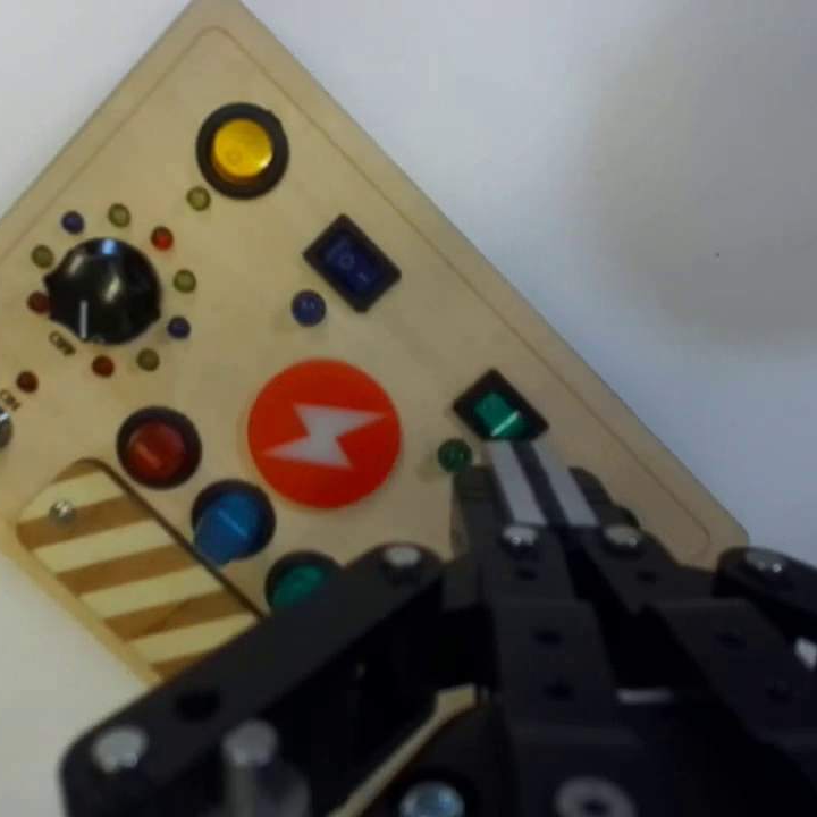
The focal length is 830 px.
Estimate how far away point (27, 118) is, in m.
0.233
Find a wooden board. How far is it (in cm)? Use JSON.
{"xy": [453, 327], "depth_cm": 20.7}
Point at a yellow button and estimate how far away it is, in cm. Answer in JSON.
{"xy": [242, 154], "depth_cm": 20.0}
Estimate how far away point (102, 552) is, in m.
0.222
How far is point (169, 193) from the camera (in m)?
0.206
